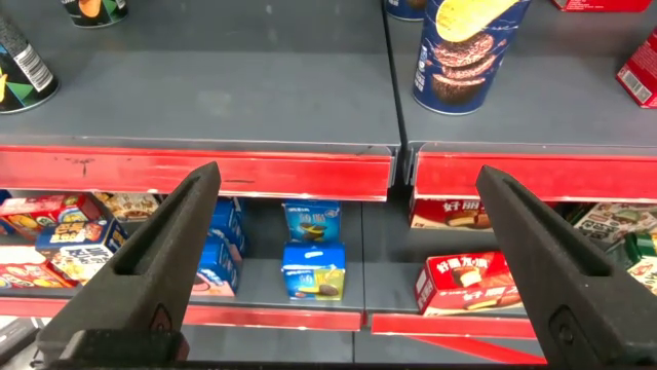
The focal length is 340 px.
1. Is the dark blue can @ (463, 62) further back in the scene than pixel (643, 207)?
no
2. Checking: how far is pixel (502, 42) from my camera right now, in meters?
approximately 0.242 meters
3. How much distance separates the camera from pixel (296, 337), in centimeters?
approximately 92.3 centimeters
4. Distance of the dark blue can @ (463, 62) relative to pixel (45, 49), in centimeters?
approximately 44.6 centimeters
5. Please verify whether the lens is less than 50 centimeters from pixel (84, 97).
yes
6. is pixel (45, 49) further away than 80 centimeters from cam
no
